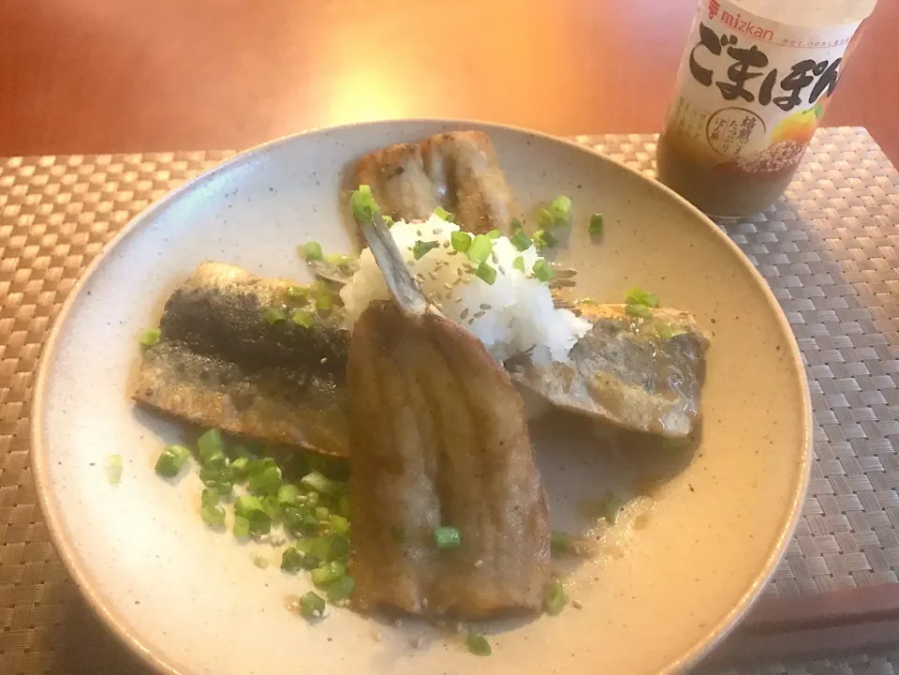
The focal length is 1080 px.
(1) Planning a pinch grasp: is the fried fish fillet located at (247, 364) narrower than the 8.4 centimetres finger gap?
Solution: yep
